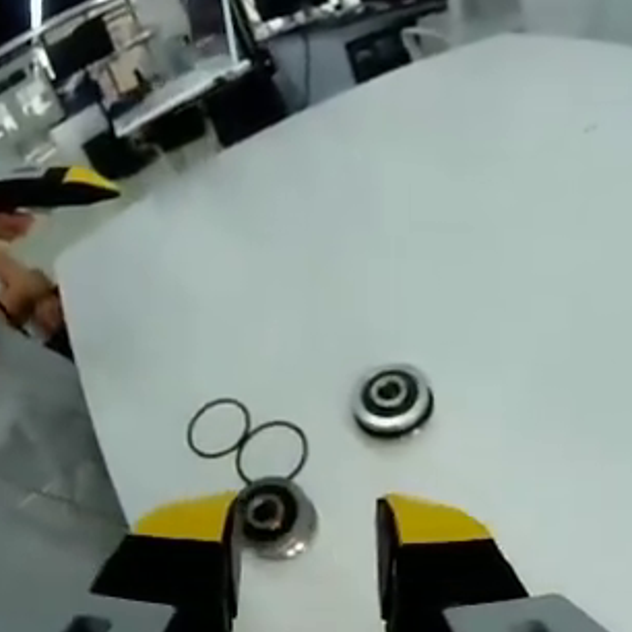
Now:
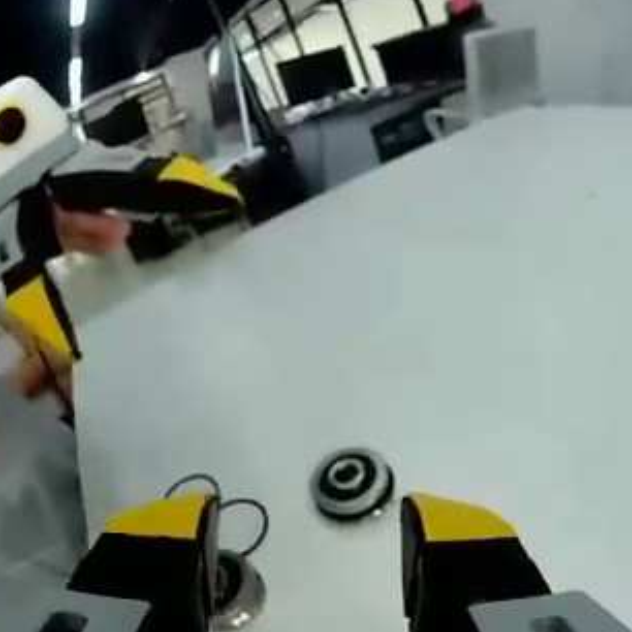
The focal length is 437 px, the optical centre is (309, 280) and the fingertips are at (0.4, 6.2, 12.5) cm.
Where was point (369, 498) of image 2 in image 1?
[412, 416]
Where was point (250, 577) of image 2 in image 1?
[303, 503]
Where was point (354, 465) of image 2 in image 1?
[395, 382]
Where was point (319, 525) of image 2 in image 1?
[362, 446]
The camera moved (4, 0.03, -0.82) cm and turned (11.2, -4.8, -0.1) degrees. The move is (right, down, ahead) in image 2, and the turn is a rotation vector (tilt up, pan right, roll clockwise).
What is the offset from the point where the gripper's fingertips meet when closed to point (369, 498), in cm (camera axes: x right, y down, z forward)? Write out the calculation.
In image 1: (412, 416)
Lens distortion: significant, but it mostly cancels in the depth
Corrected for the turn = (412, 416) rotated by (-11.2, 4.8, 0.1) degrees = (462, 522)
Parallax in x = 462 - 369 = 93 px
Pixels from centre = 462 - 309 = 153 px
Depth = (focal length * move right - pixels from centre * move ahead) / parallax = (437 * 4 - 153 * (-0.82)) / 93 = (1748 - (-125.46)) / 93 = 1873.46 / 93 = 20.1 cm
Right of the camera: about 3.1 cm
Down from the camera: about 11.0 cm
Offset = (right, down, depth) - fingertips = (3.1, 11.0, 20.1) - (0.4, 6.2, 12.5) = (2.7, 4.8, 7.6) cm
Would the fingertips close on that exact spot? no
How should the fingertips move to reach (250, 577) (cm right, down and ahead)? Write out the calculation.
In image 1: (303, 503)
Lens distortion: too large to triangulate
Estimated depth: about 17.0 cm
Right of the camera: about -2.8 cm
Down from the camera: about 13.9 cm
Offset = (right, down, depth) - fingertips = (-2.8, 13.9, 17.0) - (0.4, 6.2, 12.5) = (-3.2, 7.7, 4.5) cm
Would the fingertips close on that exact spot? no
